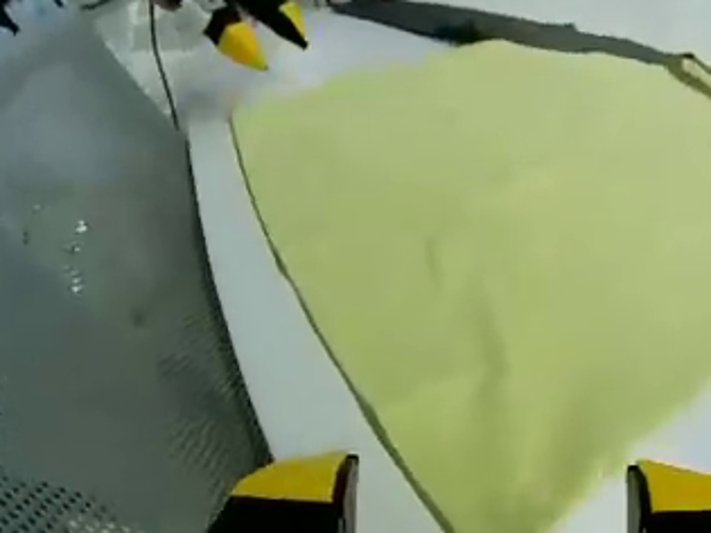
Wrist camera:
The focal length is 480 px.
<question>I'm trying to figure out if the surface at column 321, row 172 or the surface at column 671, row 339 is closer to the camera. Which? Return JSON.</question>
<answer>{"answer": "surface at column 671, row 339"}</answer>
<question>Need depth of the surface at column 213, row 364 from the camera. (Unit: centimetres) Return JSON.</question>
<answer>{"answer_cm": 21.5}</answer>
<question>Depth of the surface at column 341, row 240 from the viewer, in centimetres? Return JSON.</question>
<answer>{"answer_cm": 24.9}</answer>
